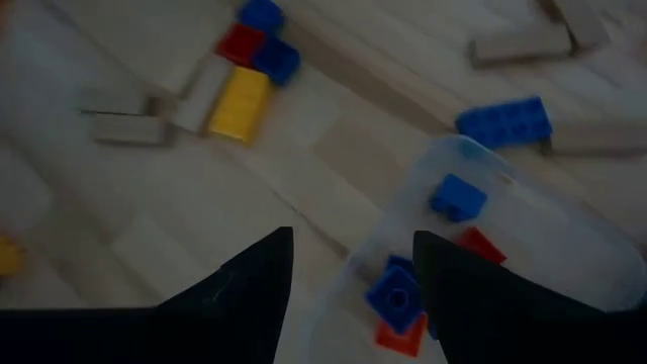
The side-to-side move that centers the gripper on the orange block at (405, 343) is 46 mm right.
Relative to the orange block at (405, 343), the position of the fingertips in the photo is higher.
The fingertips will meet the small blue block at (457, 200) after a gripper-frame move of 84 mm right, 39 mm down and 121 mm forward.
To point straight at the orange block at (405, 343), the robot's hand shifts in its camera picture down.
